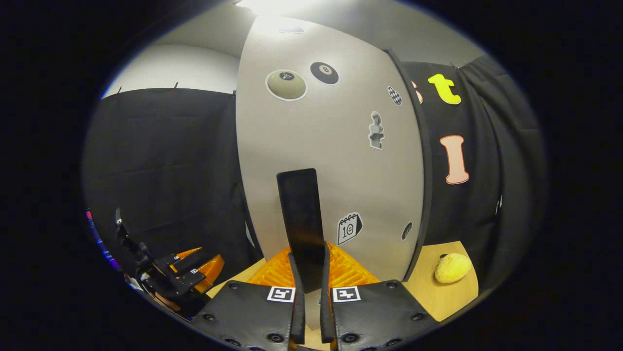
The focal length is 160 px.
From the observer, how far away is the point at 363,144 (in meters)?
0.176

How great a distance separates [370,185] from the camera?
0.607ft

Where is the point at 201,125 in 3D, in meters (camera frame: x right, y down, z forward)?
(-0.767, -0.419, 0.806)

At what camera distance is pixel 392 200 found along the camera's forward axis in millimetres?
211

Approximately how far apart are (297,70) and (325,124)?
84 millimetres

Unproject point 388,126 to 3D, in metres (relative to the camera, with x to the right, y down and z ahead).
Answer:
(0.111, -0.088, 0.197)

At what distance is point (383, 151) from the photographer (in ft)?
0.633

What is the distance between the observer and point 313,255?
120mm

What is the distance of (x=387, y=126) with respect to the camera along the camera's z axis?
196mm

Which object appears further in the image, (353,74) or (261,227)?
(353,74)

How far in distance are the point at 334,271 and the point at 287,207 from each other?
6.4 centimetres

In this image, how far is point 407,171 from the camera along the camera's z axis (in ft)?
0.737

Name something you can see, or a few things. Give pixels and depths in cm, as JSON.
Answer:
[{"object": "door", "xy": [331, 161], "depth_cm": 15.6}]

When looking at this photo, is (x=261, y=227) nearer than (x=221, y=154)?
Yes

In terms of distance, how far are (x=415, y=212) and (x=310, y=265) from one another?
245 millimetres

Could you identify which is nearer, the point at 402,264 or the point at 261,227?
the point at 261,227

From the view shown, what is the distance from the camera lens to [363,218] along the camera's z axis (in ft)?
0.600

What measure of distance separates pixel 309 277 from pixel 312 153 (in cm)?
13.4
